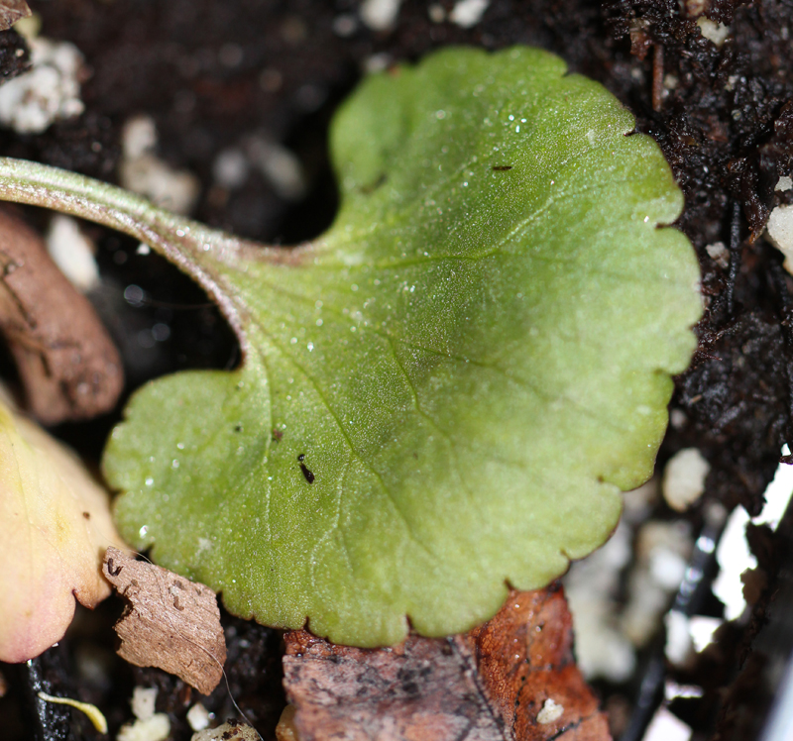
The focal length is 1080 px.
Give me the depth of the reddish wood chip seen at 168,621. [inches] 1.9 in
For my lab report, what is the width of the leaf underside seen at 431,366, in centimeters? 2.8 cm
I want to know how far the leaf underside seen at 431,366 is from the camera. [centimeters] 4.7 cm
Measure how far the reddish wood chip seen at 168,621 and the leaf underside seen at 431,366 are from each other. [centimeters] 1.6 cm
